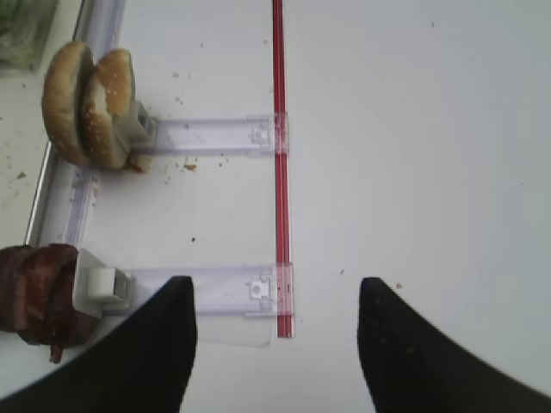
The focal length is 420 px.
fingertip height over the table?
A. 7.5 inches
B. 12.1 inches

A

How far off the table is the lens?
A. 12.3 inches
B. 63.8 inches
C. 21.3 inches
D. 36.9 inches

A

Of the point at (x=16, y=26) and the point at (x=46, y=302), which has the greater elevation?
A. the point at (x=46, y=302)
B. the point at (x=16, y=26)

A

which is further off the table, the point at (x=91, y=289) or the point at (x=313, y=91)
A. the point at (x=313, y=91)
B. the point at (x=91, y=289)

B

